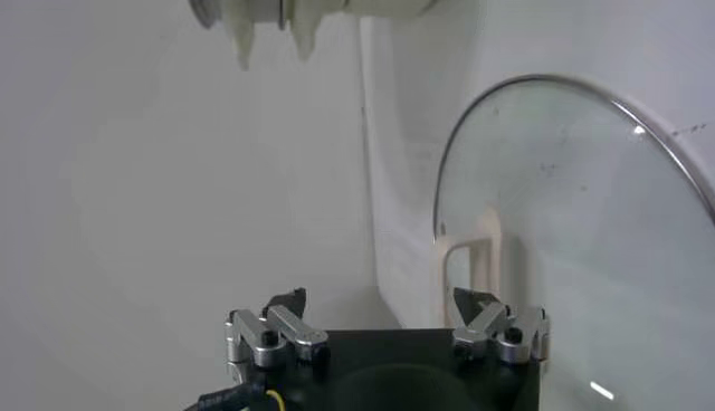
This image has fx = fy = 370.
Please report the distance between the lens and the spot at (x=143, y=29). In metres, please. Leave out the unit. 0.569
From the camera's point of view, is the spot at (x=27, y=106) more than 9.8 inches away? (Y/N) Y
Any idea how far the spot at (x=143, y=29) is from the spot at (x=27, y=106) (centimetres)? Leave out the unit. 20.9
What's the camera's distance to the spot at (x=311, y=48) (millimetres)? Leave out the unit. 325
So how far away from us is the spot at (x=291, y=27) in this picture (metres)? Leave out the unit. 0.332
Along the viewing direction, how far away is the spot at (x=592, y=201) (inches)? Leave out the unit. 8.0
